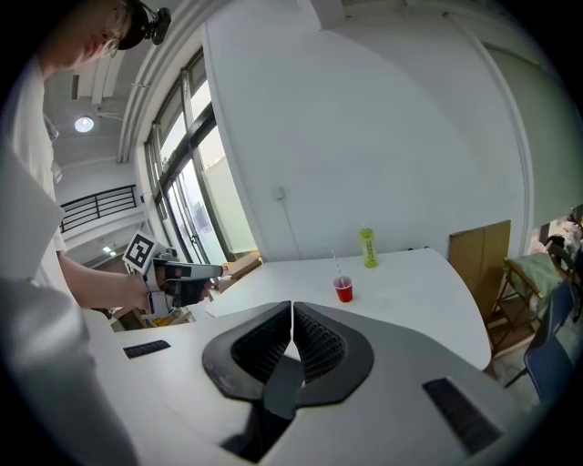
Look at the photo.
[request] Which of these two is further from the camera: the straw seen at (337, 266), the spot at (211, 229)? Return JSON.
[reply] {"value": "spot at (211, 229)"}
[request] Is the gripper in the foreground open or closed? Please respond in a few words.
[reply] Closed, or very nearly so.
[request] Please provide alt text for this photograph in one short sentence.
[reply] A wide-angle view over a black gripper shows a red cup and a yellow-green bottle on a white table, with a person holding a device at the left.
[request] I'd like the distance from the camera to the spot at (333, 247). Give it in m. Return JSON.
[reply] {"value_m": 0.890}
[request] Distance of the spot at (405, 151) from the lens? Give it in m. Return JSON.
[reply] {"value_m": 0.552}
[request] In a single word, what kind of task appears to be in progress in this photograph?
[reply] Manipulation
